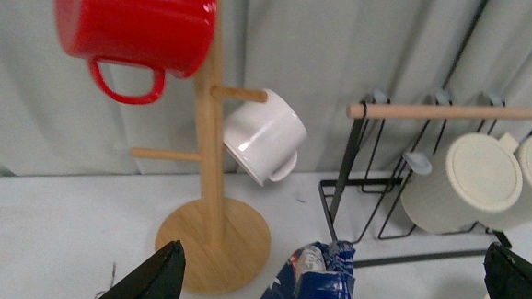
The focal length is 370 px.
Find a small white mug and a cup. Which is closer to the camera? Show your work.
Small white mug: at (473, 182), depth ≈ 31.7 cm
Cup: at (135, 5), depth ≈ 18.6 cm
Depths: 18.6 < 31.7
Answer: cup
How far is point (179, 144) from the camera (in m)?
0.429
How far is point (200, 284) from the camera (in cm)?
36.8
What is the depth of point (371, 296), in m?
0.397
